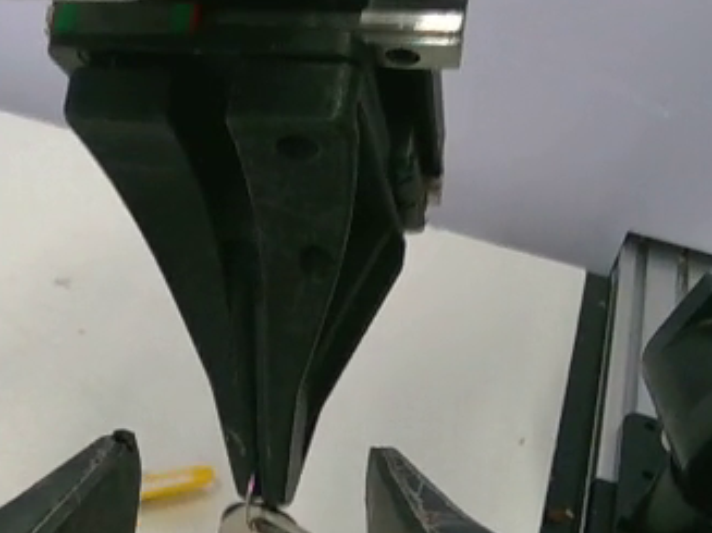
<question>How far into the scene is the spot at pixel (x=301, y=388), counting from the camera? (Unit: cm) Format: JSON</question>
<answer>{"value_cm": 20}</answer>
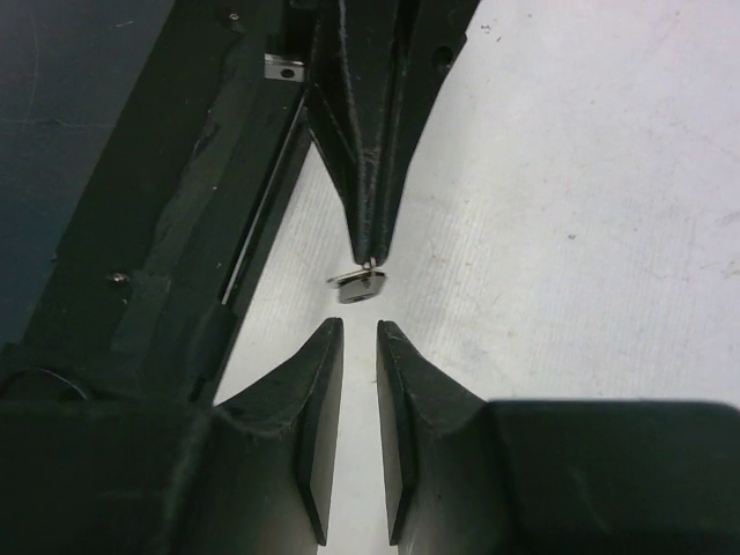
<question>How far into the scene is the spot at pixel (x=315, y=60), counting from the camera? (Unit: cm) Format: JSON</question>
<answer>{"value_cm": 18}</answer>
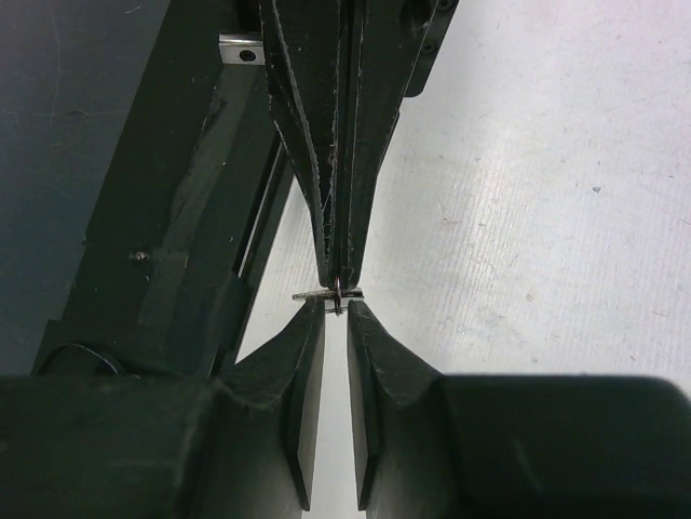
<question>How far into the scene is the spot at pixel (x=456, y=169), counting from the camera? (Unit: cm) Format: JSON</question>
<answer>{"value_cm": 32}</answer>
